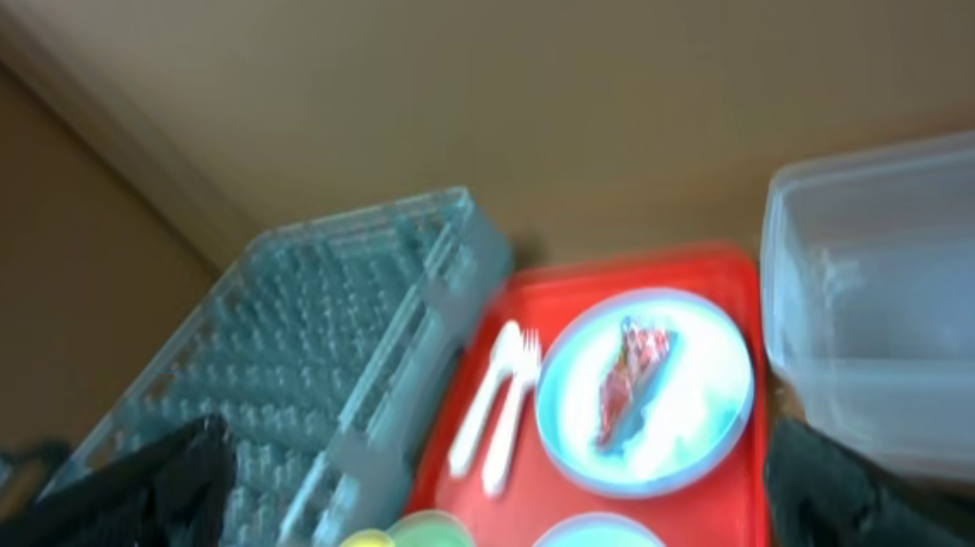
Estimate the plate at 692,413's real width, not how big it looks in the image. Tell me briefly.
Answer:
Roughly 18.0 centimetres.
